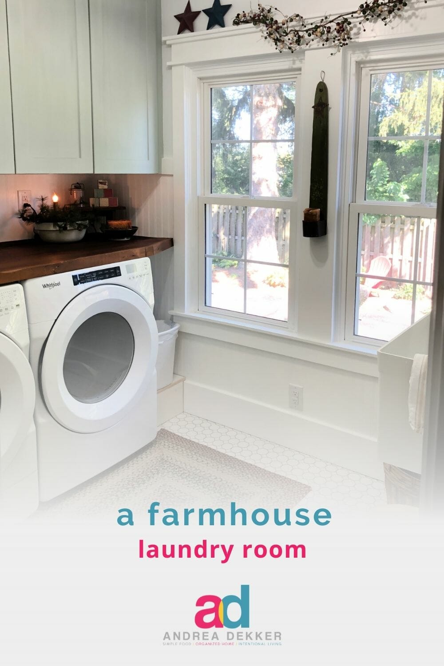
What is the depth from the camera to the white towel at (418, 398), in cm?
156.4
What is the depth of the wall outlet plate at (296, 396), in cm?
295.9
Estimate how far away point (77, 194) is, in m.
3.28
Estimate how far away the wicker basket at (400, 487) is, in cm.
202.1
